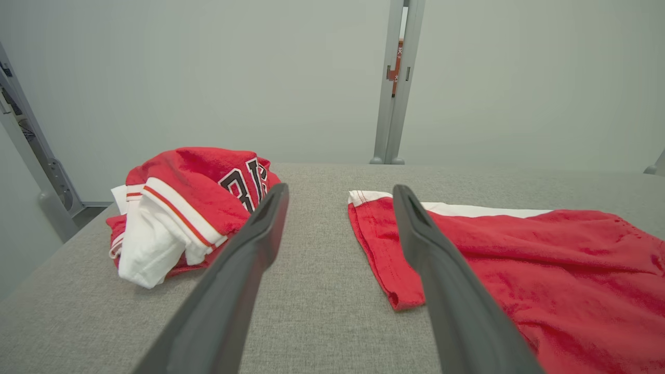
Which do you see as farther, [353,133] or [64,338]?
[353,133]

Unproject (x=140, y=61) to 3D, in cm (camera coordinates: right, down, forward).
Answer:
(-47.5, -29.1, 61.5)

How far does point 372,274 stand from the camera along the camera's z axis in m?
0.240

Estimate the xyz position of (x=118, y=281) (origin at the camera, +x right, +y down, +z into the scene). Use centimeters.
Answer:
(-20.2, 9.7, 23.2)

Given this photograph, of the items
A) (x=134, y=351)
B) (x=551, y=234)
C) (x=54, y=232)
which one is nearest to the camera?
(x=134, y=351)

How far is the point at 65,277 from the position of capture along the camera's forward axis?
0.238 meters

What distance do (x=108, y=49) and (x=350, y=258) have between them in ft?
2.531

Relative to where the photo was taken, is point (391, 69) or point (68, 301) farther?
point (391, 69)

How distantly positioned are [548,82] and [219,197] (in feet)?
2.897

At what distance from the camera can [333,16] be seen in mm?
592

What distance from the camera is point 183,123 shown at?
69.8cm

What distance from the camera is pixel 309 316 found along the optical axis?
20.5 centimetres

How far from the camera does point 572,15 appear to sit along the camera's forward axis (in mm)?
599

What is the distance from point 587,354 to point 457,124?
66.6 cm

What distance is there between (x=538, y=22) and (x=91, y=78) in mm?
1141

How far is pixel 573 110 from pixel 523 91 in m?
0.189

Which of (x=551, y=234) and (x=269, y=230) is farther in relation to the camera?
(x=551, y=234)

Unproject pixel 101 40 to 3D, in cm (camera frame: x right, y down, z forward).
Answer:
(-55.8, -33.4, 58.6)

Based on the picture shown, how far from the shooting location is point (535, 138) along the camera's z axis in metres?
0.765

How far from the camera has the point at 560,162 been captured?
2.665 feet

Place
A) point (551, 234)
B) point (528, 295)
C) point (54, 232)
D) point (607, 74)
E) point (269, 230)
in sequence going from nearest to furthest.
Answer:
point (269, 230) → point (528, 295) → point (551, 234) → point (54, 232) → point (607, 74)

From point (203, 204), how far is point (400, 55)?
24.19 inches

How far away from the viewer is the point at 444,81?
673 millimetres
